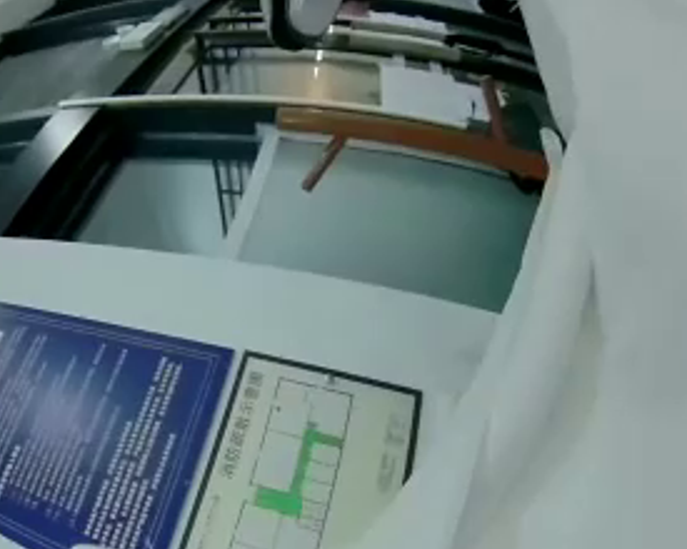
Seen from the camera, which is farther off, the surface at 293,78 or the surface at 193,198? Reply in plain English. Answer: It's the surface at 293,78.
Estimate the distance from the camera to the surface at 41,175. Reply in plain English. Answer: That's 0.99 m.
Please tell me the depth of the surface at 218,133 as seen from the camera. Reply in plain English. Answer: Somewhere near 1.40 m.
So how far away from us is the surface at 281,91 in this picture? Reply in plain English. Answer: 1.59 m or so.
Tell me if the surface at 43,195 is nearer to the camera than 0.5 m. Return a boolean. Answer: false
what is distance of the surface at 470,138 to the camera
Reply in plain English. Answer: The surface at 470,138 sits about 0.54 m away.
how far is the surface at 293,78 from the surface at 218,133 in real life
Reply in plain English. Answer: roughly 0.50 m
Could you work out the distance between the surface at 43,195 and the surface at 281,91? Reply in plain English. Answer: Best guess: 1.03 m.
